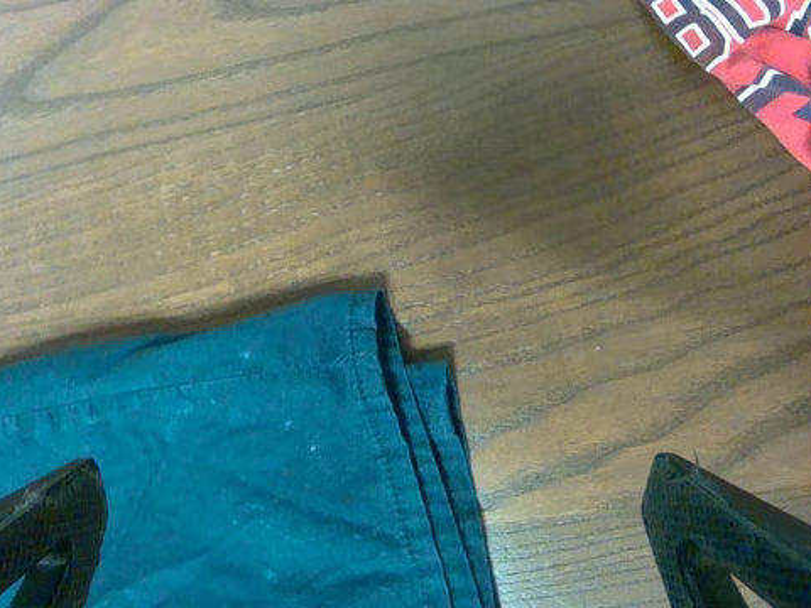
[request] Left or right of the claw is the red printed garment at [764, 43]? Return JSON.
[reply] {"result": "right"}
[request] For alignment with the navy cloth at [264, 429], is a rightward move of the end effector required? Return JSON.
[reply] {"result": false}
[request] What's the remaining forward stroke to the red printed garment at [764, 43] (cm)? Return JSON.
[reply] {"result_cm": 14.7}
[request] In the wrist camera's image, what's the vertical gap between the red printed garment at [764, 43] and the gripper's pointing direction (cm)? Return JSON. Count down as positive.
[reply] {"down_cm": -7.5}
